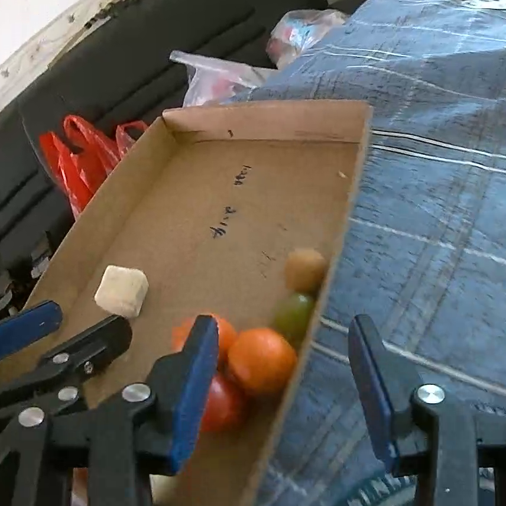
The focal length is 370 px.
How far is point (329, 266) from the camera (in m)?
0.173
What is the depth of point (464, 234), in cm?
19.4
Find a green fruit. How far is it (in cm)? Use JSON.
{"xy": [293, 315], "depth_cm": 18.2}
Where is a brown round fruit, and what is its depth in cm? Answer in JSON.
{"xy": [307, 267], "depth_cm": 18.9}
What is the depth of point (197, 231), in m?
0.260
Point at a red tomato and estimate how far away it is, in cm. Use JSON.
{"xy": [227, 406], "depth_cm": 15.3}
